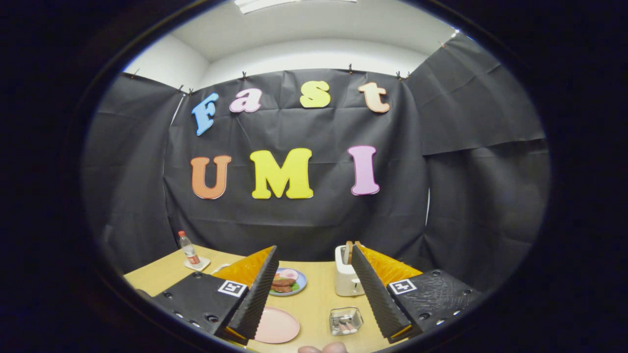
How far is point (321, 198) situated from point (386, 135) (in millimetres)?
597

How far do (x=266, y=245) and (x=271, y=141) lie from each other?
27.57 inches

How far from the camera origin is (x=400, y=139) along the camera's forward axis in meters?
0.877

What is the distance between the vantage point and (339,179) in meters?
0.871

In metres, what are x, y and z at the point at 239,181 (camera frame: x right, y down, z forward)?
(-0.463, 0.009, 0.848)

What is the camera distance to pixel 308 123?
0.910 m

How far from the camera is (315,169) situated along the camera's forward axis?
88.1 cm

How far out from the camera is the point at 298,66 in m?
0.965

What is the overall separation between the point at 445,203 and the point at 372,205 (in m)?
0.446

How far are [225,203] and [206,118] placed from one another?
2.447ft

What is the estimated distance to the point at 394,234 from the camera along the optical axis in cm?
81.9

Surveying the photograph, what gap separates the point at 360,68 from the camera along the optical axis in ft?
3.183

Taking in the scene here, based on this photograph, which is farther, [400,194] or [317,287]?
[400,194]

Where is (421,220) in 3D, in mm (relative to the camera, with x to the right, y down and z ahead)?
(642, 294, 804)

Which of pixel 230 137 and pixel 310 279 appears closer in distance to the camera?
pixel 310 279

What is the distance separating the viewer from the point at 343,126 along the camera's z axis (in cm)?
91.8

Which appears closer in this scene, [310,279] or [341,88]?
[310,279]

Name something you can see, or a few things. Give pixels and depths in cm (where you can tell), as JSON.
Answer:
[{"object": "pink plate", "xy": [275, 325]}, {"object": "white toaster", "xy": [346, 277], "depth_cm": 37.8}, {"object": "small bottle", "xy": [189, 249]}, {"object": "wire cutlery holder", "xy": [346, 320]}, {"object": "counter", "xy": [314, 304]}]
